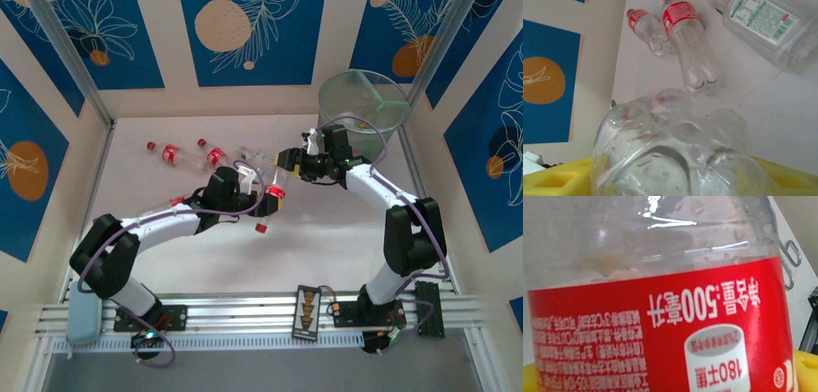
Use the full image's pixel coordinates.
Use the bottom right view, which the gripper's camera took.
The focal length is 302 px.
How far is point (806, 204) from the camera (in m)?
0.599
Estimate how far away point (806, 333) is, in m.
0.466
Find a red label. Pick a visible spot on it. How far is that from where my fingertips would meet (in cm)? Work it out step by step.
Where the fingertips would meet: at (689, 364), depth: about 9.4 cm
Red label: at (661, 337), depth: about 4.7 cm
Forward = object depth - fingertip depth = 4.7 - 9.4 = -4.7 cm
Right of the fingertips: about -0.5 cm
Down from the fingertips: about -2.2 cm
Distance = sqrt(forward^2 + right^2 + down^2) = sqrt((-4.7)^2 + (-0.5)^2 + (-2.2)^2) = 5.2 cm
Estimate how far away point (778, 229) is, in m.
0.519
